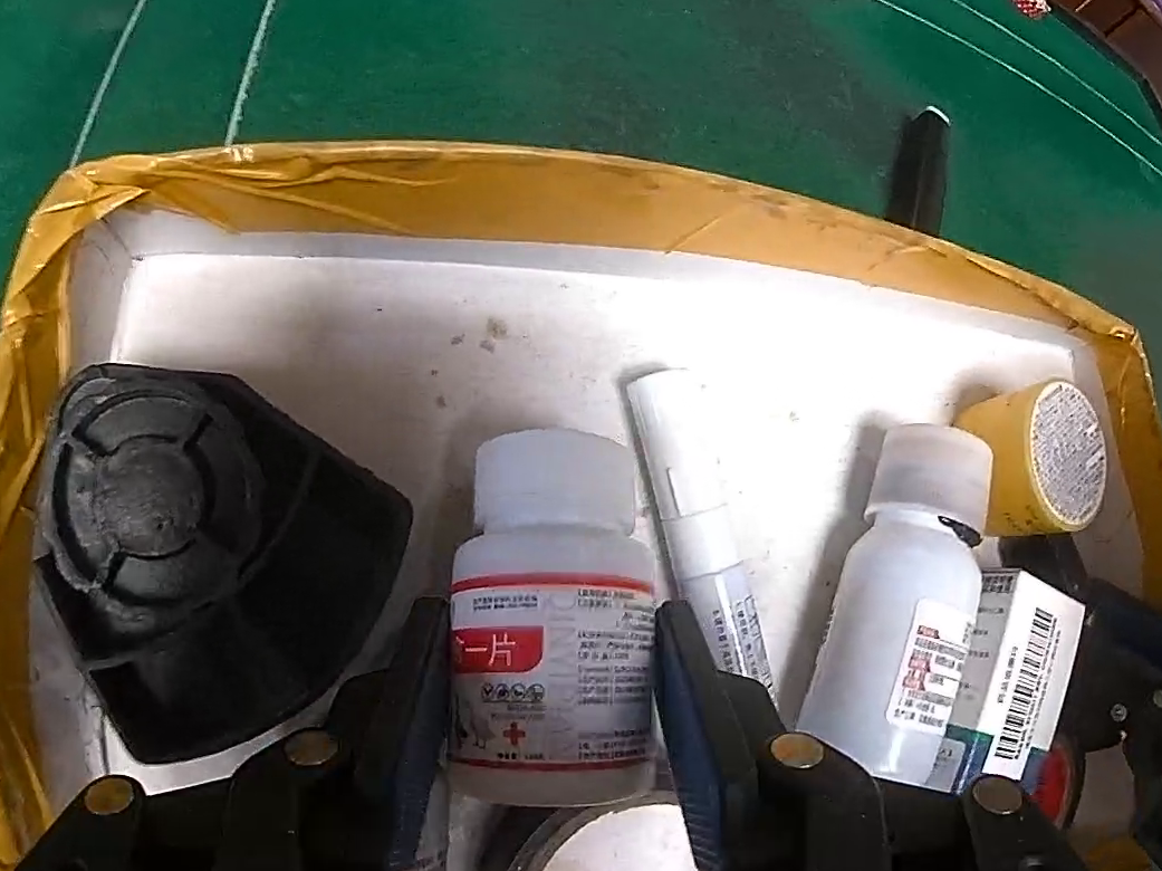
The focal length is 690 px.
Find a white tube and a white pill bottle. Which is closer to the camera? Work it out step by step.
White tube: pixel (695, 519), depth ≈ 14.2 cm
White pill bottle: pixel (553, 620), depth ≈ 10.0 cm
Compare the depths: 10.0 < 14.2
Closer: white pill bottle
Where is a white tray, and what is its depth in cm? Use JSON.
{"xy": [361, 307], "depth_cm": 13.5}
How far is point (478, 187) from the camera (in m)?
0.116
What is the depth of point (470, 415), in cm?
13.9
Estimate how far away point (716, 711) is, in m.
0.083
